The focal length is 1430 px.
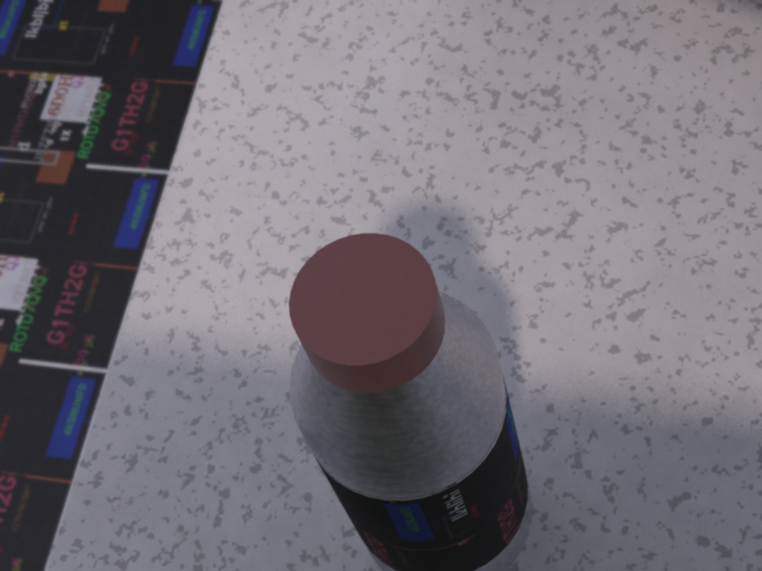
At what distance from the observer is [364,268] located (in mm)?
288

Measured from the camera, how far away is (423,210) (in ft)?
1.446

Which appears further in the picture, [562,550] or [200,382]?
[200,382]

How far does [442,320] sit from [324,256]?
27 millimetres

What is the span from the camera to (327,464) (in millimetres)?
315

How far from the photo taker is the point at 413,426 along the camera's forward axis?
298 mm

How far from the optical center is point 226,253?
17.55 inches

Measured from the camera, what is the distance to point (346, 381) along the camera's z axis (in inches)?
11.26

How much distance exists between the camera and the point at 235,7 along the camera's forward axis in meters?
0.494

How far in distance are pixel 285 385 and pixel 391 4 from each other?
0.143 meters

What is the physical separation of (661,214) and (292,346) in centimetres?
11.7

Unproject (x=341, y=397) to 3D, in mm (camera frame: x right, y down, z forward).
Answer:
(-8, 23, 295)

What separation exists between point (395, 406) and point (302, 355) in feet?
0.087

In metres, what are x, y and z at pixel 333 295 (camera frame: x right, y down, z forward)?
(-0.009, 0.002, 0.286)

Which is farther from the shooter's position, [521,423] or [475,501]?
[521,423]

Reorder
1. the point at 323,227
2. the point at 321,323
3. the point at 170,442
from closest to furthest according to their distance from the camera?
1. the point at 321,323
2. the point at 170,442
3. the point at 323,227

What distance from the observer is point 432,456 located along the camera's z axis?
0.997 feet
